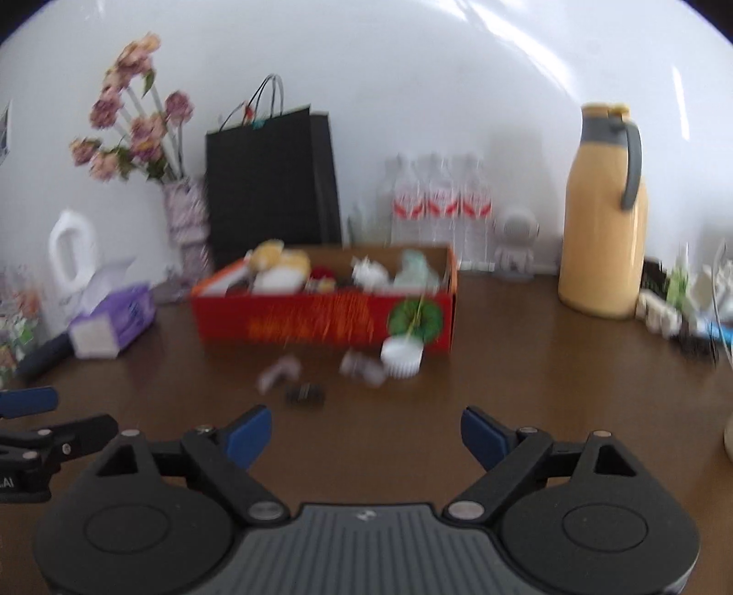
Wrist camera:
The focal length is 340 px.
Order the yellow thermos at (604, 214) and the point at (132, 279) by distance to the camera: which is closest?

yellow thermos at (604, 214)

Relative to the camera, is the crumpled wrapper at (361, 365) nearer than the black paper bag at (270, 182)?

Yes.

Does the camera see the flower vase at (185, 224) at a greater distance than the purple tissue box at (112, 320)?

Yes.

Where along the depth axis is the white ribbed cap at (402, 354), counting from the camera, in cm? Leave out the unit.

33.8

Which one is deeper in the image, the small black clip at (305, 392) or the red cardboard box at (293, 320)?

red cardboard box

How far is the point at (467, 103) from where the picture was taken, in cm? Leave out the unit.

52.0

